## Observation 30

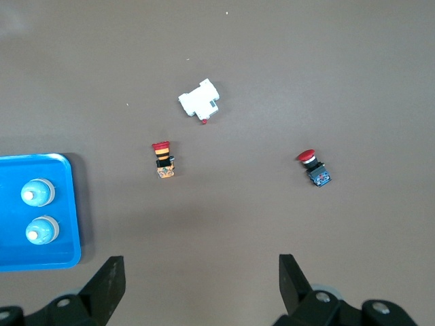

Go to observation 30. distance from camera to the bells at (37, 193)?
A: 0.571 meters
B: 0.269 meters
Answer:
A
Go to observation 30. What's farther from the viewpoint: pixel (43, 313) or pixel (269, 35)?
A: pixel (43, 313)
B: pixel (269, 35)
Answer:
B
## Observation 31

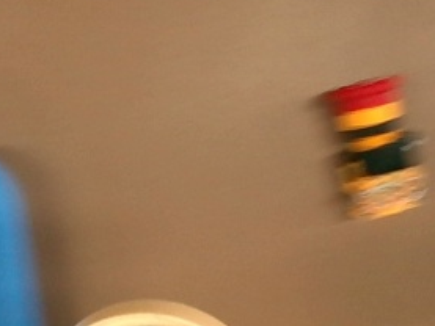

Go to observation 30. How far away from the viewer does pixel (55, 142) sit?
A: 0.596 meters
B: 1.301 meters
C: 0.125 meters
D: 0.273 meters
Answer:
A
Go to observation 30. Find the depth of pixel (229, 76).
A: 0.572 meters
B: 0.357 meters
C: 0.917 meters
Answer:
A
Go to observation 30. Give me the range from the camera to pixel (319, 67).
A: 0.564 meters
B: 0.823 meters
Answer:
A
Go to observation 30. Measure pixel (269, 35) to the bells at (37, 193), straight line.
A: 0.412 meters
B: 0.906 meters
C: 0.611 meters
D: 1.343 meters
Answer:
C
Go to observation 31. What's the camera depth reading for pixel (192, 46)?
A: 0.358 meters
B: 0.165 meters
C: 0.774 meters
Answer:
A
